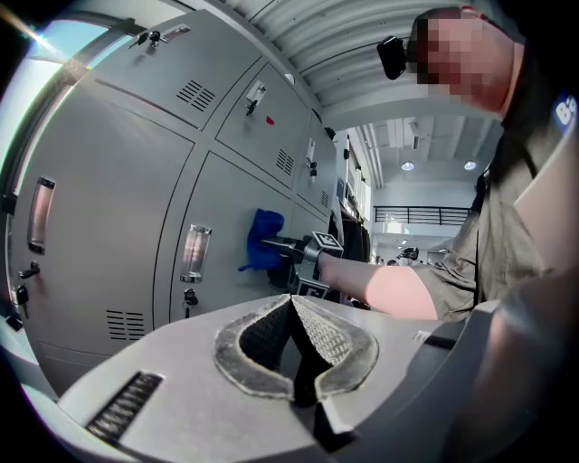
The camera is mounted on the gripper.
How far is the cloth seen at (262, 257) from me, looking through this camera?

0.3 meters

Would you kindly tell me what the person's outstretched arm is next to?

The outstretched arm is next to the grey lockers.

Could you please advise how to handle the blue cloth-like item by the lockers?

Grip it gently but firmly.

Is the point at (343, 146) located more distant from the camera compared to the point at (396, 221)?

nope

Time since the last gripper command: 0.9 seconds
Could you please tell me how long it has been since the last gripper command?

It has been 0.9 seconds since the last gripper command.

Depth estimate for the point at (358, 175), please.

4.2 meters

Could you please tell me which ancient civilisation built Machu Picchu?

The Inca civilisation.

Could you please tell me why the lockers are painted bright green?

The lockers are actually grey, not bright green.

